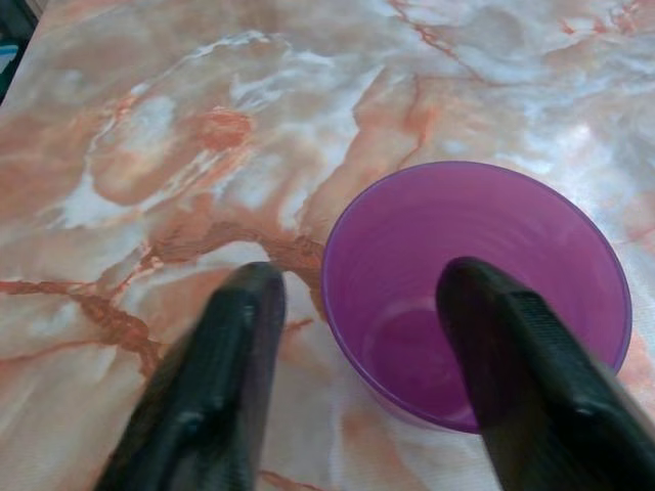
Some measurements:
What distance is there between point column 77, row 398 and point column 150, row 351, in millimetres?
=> 33 mm
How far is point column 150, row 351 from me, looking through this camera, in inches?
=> 7 in
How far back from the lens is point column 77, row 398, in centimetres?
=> 18 cm
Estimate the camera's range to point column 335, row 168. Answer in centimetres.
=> 24 cm
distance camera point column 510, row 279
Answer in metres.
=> 0.08 m
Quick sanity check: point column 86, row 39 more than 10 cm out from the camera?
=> yes
